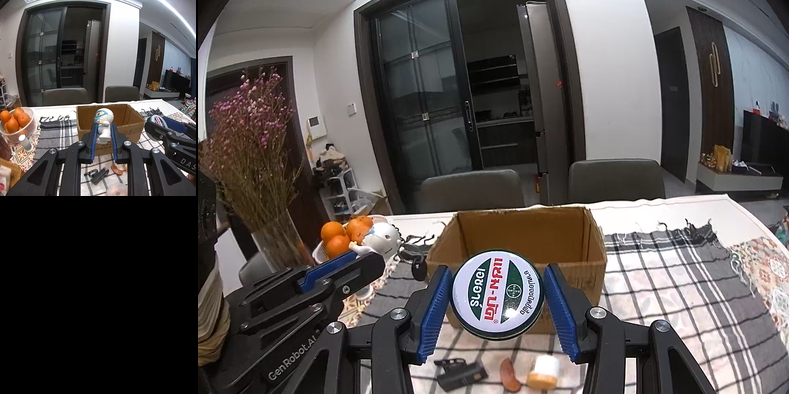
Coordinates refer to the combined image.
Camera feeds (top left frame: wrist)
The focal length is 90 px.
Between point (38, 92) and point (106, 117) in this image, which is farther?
point (38, 92)

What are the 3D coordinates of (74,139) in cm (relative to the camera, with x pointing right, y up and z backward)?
(-10.9, -18.7, -38.4)

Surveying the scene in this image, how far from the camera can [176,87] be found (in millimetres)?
2862

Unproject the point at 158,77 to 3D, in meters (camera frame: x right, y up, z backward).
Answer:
(2.059, 0.746, -2.655)

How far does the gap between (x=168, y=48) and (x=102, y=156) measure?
12.394 ft

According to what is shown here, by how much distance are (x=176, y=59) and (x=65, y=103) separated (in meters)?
4.172

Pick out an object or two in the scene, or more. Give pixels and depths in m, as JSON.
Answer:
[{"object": "open cardboard box", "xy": [132, 119], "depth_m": 0.374}]

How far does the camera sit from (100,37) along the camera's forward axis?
135.4cm

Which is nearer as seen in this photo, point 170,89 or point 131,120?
point 131,120

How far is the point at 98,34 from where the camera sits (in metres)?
1.391

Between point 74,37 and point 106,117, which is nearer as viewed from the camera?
point 106,117

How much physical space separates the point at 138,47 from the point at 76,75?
2523 mm

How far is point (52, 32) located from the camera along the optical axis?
1083 mm

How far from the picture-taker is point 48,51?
1.207 m

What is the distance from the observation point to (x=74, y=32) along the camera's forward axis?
2.702 metres

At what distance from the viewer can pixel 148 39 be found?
7.370 ft

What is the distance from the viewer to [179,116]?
0.571m

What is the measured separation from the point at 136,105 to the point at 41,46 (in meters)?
1.601
